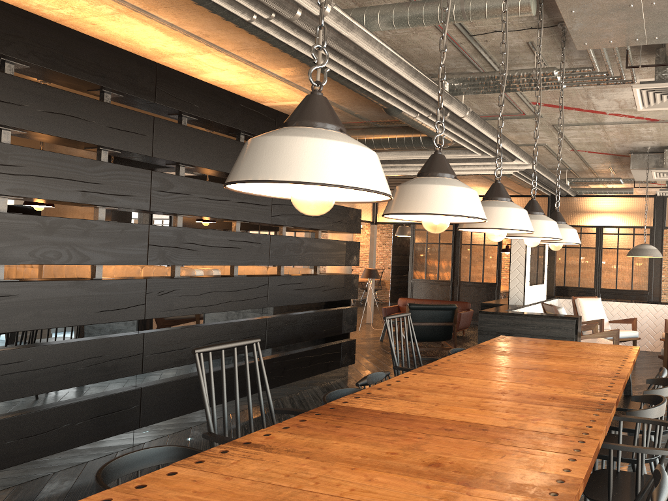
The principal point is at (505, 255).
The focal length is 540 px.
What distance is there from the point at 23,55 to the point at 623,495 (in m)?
3.97

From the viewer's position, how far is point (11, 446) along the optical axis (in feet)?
10.2

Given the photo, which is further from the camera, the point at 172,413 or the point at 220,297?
the point at 220,297

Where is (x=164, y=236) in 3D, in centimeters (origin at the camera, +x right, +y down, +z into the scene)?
(-251, -14, 398)

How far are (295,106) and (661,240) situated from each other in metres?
6.53

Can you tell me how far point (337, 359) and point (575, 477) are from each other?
4.99m

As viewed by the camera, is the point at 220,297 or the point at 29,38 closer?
the point at 29,38

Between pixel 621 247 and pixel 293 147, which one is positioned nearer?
pixel 293 147

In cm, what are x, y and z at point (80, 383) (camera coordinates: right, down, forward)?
(-270, 81, 345)

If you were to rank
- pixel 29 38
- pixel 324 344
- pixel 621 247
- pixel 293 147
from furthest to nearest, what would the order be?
1. pixel 621 247
2. pixel 324 344
3. pixel 29 38
4. pixel 293 147

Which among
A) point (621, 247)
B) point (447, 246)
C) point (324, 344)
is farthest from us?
point (447, 246)

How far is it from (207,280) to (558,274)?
7921mm

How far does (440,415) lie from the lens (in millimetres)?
2184

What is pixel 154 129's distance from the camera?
3.87 metres

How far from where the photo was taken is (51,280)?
10.7 feet

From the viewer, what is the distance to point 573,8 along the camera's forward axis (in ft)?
10.1

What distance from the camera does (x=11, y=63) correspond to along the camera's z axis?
3123 millimetres

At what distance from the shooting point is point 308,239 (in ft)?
18.2

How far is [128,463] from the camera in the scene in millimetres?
1796

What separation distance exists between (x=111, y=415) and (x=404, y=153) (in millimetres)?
4318

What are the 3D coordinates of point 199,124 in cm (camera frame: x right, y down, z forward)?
(-253, -109, 448)

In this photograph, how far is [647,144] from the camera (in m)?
7.46

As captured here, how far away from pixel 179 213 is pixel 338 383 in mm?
2634
